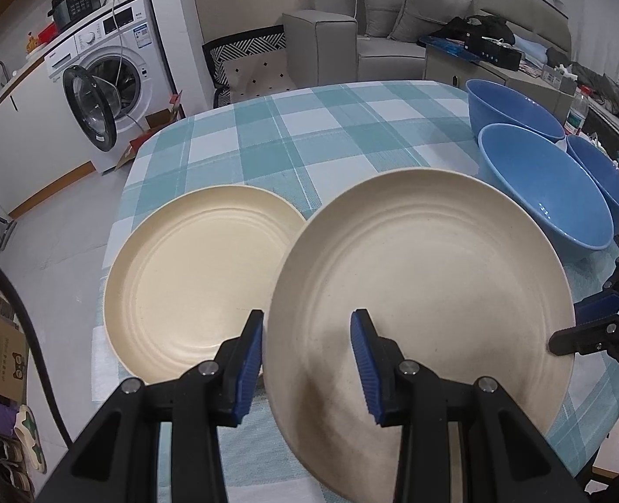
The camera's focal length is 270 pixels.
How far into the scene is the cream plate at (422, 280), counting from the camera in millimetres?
~147mm.
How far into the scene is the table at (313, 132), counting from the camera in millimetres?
~354mm.
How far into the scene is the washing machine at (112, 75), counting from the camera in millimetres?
~782mm.
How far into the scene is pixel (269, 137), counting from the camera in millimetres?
~354mm.
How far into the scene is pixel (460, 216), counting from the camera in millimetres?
~155mm.
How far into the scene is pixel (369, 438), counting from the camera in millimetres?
~108mm.
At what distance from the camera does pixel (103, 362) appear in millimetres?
~178mm.
